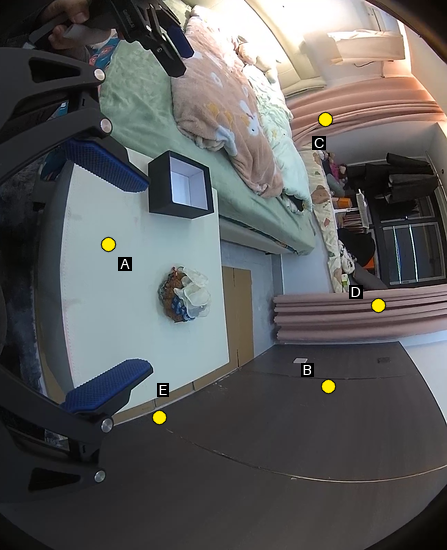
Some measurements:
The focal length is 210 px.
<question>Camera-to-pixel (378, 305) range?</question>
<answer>About 1234 mm</answer>
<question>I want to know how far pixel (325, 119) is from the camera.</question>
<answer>About 1453 mm</answer>
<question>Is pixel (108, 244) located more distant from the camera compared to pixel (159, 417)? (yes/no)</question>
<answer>No</answer>
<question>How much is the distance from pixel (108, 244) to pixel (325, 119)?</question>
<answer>About 2303 mm</answer>
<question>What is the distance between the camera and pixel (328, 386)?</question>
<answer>About 881 mm</answer>
